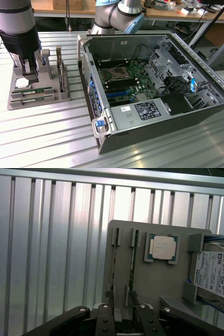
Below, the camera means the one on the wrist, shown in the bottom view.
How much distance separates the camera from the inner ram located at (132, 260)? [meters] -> 0.262 meters, roughly.
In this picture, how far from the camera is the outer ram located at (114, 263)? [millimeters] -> I'd estimate 271 millimeters.
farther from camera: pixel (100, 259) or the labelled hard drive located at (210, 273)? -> Pixel (100, 259).
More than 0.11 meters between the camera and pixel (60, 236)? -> yes
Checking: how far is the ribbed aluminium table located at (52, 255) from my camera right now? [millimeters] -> I'd say 276 millimeters.
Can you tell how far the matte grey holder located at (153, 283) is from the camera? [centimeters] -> 27.3 centimeters, roughly.
